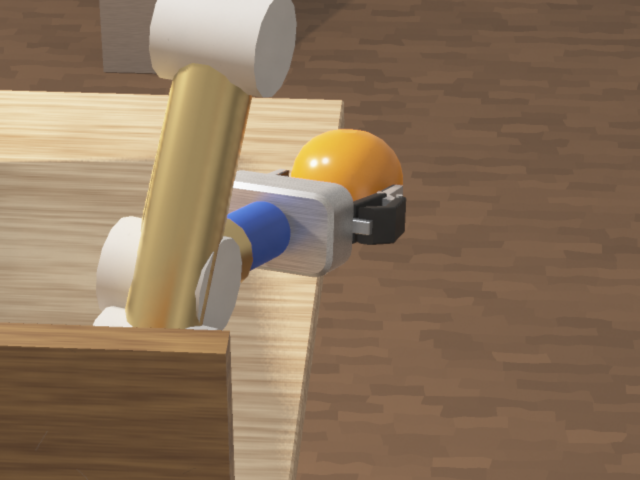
Input: Is the spot at <170, 246> farther from the camera than the spot at <369, 55>? Return JSON.
Output: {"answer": false}
Input: quick q: the spot at <217, 92> farther from cam than the spot at <60, 142>? Return JSON.
Output: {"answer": false}
Input: Which has the larger depth value, the spot at <348, 198> or the spot at <405, 352>? Return JSON.
Output: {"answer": "spot at <405, 352>"}
Input: distance from the spot at <348, 198> to the spot at <217, 92> in m? Return JSON.
Output: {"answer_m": 0.21}
